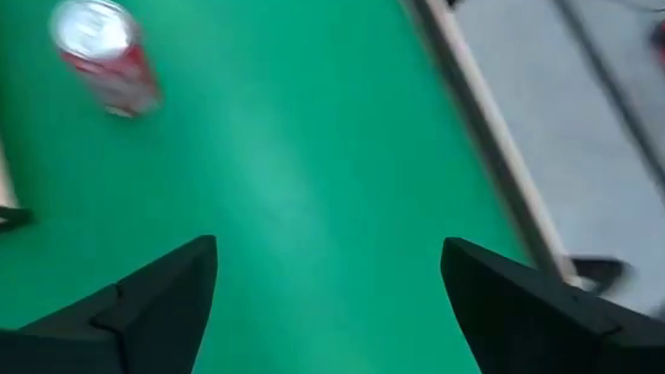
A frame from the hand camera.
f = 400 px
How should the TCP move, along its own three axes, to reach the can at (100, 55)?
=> Left: 6.5 inches / up: 1.7 inches / forward: 9.1 inches
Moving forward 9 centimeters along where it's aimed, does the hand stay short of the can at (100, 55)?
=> Yes
